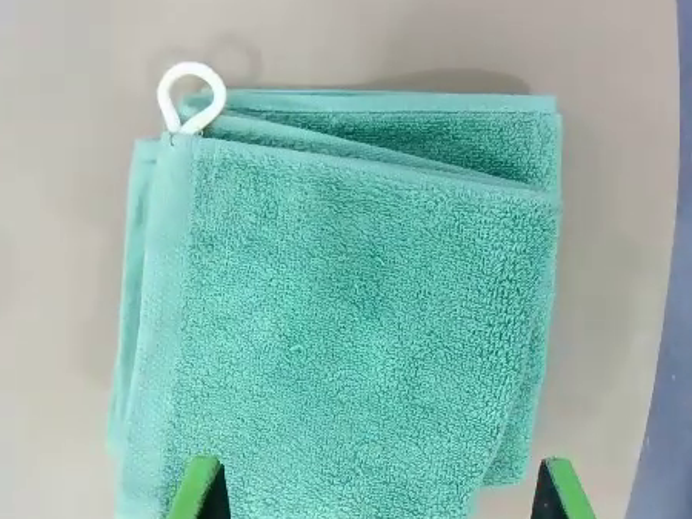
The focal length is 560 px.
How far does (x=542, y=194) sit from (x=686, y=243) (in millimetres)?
1144

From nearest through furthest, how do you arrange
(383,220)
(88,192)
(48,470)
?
1. (383,220)
2. (88,192)
3. (48,470)

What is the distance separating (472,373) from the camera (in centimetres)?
21.9

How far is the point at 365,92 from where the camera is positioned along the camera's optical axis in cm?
23.9

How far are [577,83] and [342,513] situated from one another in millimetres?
225

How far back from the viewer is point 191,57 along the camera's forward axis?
0.804 feet

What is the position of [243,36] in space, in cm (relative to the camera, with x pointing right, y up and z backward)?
(-4.8, 10.3, -24.1)

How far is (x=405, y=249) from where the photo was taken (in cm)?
21.4

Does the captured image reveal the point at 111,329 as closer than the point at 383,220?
No

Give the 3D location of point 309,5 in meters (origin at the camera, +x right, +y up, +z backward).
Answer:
(-0.018, 0.116, -0.236)

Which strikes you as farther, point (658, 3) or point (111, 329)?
point (111, 329)

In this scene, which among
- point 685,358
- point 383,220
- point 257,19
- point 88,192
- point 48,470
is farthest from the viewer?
point 685,358

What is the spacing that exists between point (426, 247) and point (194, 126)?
0.369 feet

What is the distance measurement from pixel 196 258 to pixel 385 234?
0.076 metres

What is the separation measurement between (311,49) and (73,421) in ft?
0.813

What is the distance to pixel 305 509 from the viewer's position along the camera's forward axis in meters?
0.233

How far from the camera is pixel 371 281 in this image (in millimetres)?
219

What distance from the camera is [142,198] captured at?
0.770 ft

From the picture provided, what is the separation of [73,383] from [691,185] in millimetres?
1238

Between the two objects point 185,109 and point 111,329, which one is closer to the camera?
point 185,109

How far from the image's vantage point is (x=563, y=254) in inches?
9.99

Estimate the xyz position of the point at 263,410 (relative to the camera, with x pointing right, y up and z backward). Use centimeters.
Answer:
(-3.5, -6.3, -22.9)

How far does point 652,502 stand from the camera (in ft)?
4.193
